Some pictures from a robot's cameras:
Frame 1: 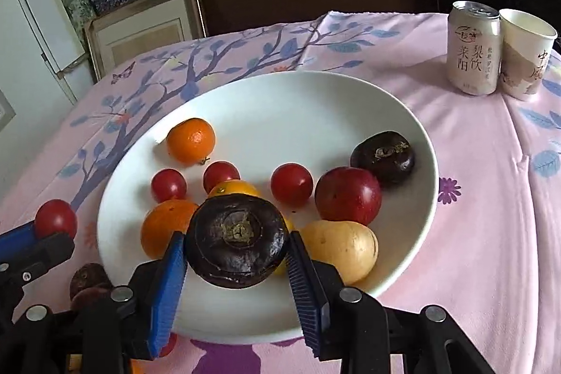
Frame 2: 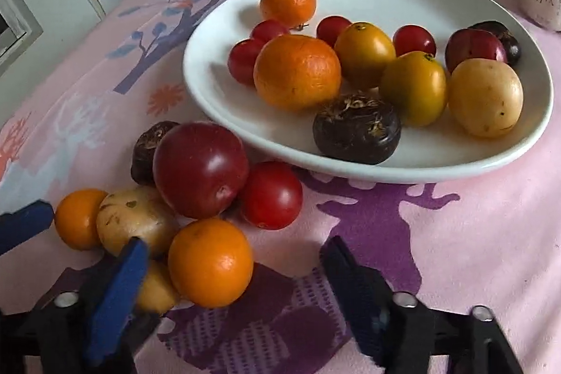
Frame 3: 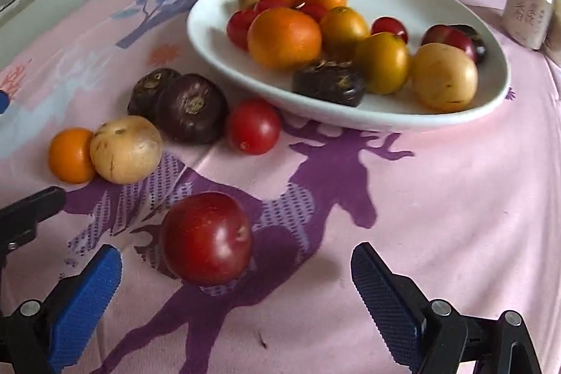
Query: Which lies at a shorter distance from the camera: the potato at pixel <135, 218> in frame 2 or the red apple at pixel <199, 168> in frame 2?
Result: the red apple
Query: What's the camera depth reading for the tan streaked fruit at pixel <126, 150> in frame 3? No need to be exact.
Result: approximately 6in
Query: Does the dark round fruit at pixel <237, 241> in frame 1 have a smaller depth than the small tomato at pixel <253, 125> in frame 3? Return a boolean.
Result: true
